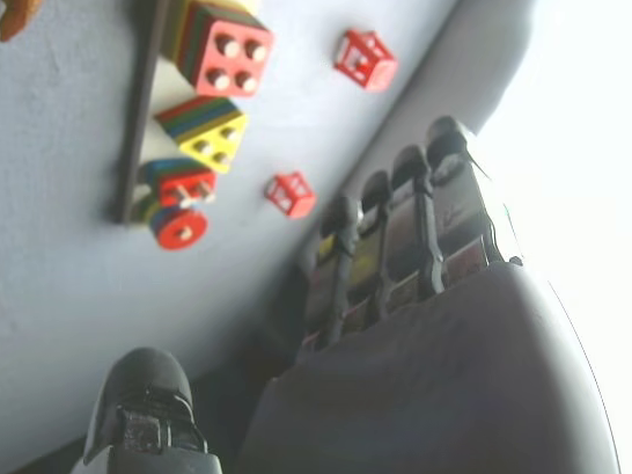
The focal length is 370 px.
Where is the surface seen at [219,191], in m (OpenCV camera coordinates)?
(-0.084, -0.039, 0.341)

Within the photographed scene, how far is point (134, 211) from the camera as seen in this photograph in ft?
0.919

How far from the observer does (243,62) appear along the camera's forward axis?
17.5 centimetres

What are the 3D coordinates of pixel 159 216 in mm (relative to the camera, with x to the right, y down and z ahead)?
(-110, -14, 275)

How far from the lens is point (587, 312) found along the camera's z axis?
35.6 centimetres

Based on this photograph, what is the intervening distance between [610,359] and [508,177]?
209 millimetres

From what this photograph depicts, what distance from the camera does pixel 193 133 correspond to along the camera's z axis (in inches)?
8.49

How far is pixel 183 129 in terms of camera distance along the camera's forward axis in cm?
21.8

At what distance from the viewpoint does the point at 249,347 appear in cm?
79.0

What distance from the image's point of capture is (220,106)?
22.3 cm

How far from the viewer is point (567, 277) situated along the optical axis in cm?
36.9

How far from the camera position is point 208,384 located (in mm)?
775

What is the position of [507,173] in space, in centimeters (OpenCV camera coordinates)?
(20.7, -6.9, 39.9)
